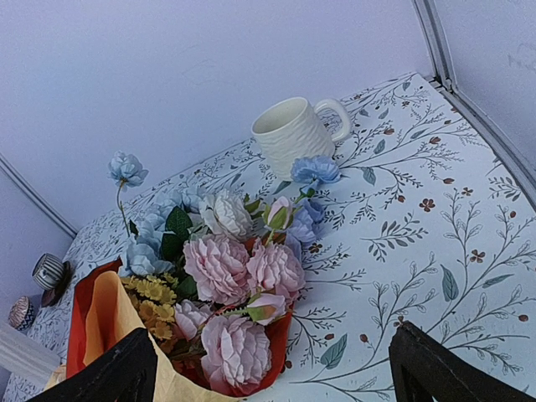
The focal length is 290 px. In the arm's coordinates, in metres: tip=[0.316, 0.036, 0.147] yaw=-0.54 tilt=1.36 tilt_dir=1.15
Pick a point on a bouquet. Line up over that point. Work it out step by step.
Bouquet: at (209, 280)
Spot straight below the gripper: (364, 395)
Offset right in the image ~ -0.105 m
Offset up in the image ~ 0.109 m
Image right, in the arm's axes = (cos(yaw), sin(yaw)) = (cos(-0.54), sin(-0.54)) = (0.858, -0.514)
Image up, in the arm's axes = (-sin(yaw), cos(yaw)) = (0.514, 0.858)
Move = offset right * image right + offset up * image up = -0.105 * (0.858, -0.514) + 0.109 * (0.514, 0.858) = (-0.034, 0.147) m
New position = tip + move = (0.316, 0.036) + (-0.034, 0.147) = (0.282, 0.183) m
Length of the move = sqrt((-0.034)**2 + 0.147**2) = 0.151 m
Lined up to begin with (within 0.02 m)? 0.151 >= 0.02, so no
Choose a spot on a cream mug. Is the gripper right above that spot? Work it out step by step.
Cream mug: at (289, 131)
Spot straight below the gripper: (364, 395)
Offset right in the image ~ -0.004 m
Offset up in the image ~ 0.285 m
Image right, in the arm's axes = (cos(yaw), sin(yaw)) = (cos(-0.54), sin(-0.54)) = (0.858, -0.514)
Image up, in the arm's axes = (-sin(yaw), cos(yaw)) = (0.514, 0.858)
Move = offset right * image right + offset up * image up = -0.004 * (0.858, -0.514) + 0.285 * (0.514, 0.858) = (0.143, 0.247) m
New position = tip + move = (0.316, 0.036) + (0.143, 0.247) = (0.459, 0.283) m
Length of the move = sqrt(0.143**2 + 0.247**2) = 0.285 m
Lined up (within 0.02 m)? 0.285 >= 0.02, so no
